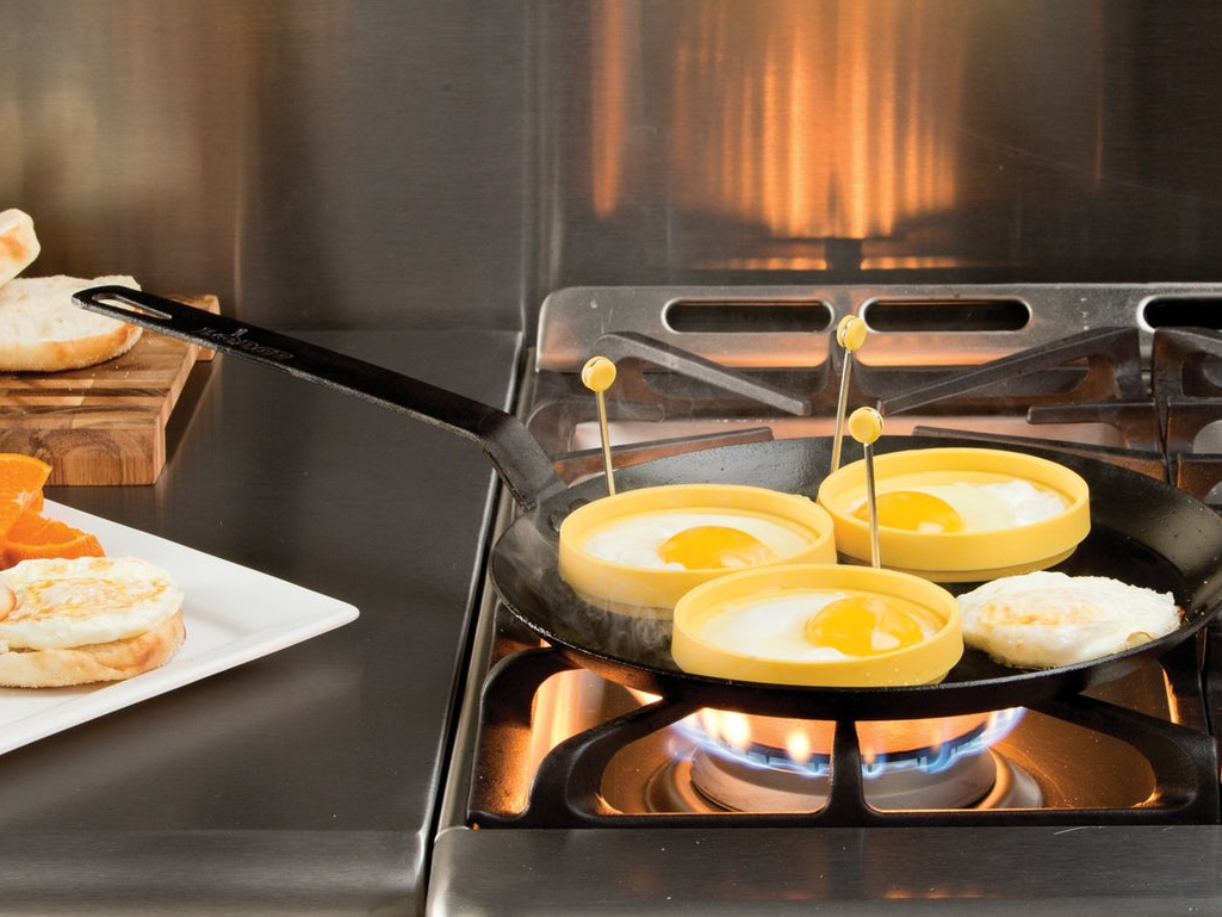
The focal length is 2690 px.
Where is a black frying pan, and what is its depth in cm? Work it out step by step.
Location: (641, 649)
Edges: (81, 304), (1192, 631)
Apparent size = √((1192 − 81)² + (631 − 304)²) = 1158 px
Real size ≈ 42.2 cm
Depth = focal length × real size ÷ apparent size = 2690 × 42.2 ÷ 1158 = 98.0 cm
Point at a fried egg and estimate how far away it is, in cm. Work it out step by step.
Location: (817, 625)
Edges: (695, 629), (941, 623)
Apparent size = √((941 − 695)² + (629 − 623)²) = 246 px
Real size ≈ 8.1 cm
Depth = focal length × real size ÷ apparent size = 2690 × 8.1 ÷ 246 = 88.6 cm
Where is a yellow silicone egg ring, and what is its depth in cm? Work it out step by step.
Location: (819, 671)
Edges: (674, 626), (960, 633)
Apparent size = √((960 − 674)² + (633 − 626)²) = 286 px
Real size ≈ 9.2 cm
Depth = focal length × real size ÷ apparent size = 2690 × 9.2 ÷ 286 = 86.5 cm
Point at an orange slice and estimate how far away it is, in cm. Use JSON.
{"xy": [42, 541], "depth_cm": 102.1}
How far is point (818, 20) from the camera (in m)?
1.276
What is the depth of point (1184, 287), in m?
1.275
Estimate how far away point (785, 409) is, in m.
1.187
